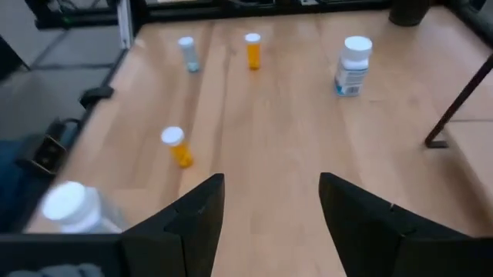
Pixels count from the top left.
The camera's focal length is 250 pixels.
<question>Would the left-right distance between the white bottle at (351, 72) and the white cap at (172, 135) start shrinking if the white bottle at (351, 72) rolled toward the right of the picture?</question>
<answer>no</answer>
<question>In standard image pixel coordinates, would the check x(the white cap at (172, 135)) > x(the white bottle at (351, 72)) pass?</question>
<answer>no</answer>
